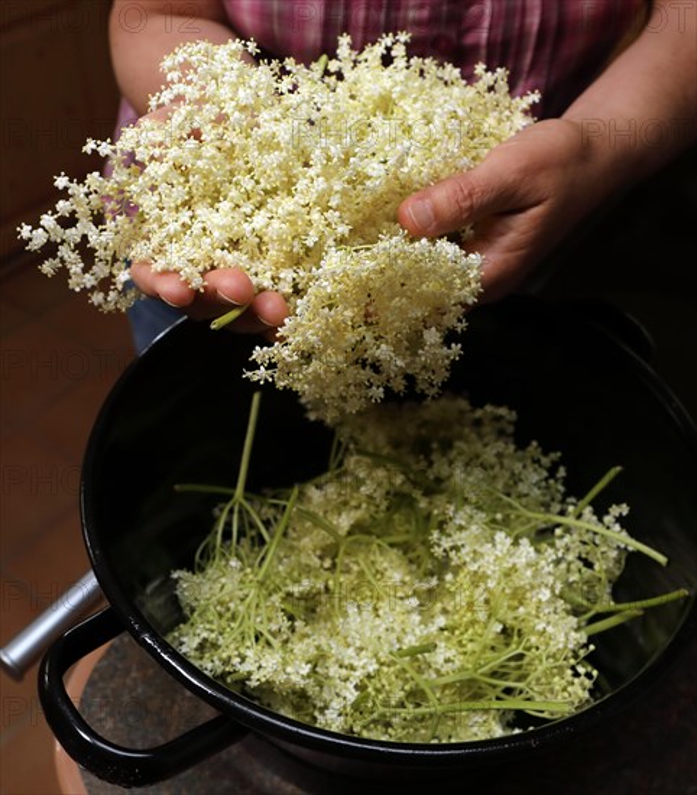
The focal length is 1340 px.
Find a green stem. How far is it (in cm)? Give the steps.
Location: (482, 706)
Endpoints: (379, 708), (567, 704)
Apparent size = √((567 − 379)² + (708 − 704)²) = 188 px
True size ≈ 10.8 cm
Distance from the camera = focal length × true size / apparent size = 1340 × 10.8 / 188 = 77.0 cm
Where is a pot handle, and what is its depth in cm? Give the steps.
Location: (97, 745)
Endpoints: (42, 661), (187, 768)
Apparent size = √((187 − 42)² + (768 − 661)²) = 180 px
True size ≈ 9.1 cm
Distance from the camera = focal length × true size / apparent size = 1340 × 9.1 / 180 = 67.7 cm
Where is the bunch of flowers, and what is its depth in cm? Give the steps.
Location: (294, 204)
Endpoints: (25, 226), (528, 122)
Apparent size = √((528 − 25)² + (226 − 122)²) = 514 px
True size ≈ 27.0 cm
Distance from the camera = focal length × true size / apparent size = 1340 × 27.0 / 514 = 70.4 cm
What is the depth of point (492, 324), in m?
0.882
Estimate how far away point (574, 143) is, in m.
0.835
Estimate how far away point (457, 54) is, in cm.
93.6
